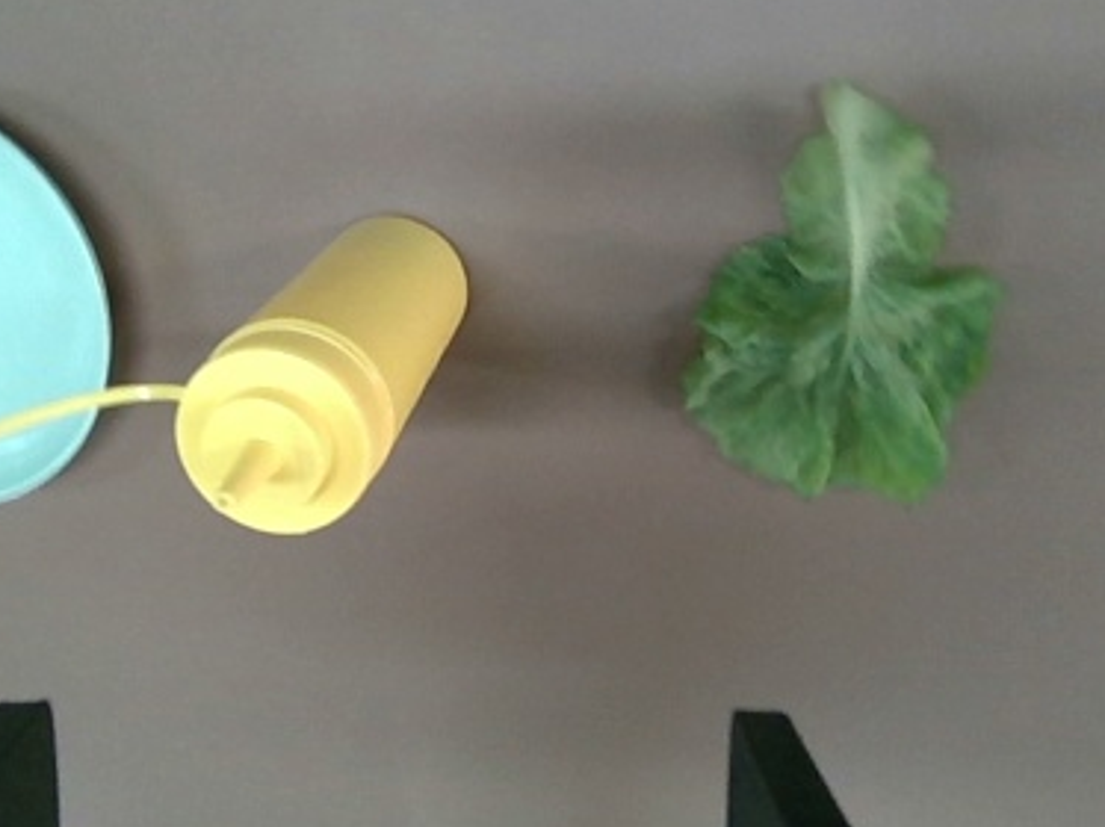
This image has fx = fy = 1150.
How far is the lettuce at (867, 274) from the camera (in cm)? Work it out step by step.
Real size ≈ 15.4 cm
Edge pixels: (784, 483), (924, 132)
Size in pixels = √((924 - 784)² + (483 - 132)²) = 378 px
Depth = focal length × real size / size in pixels = 1150 × 15.4 / 378 = 46.9 cm
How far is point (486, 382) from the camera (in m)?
0.50
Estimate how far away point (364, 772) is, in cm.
58.6
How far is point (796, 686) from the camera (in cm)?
52.3
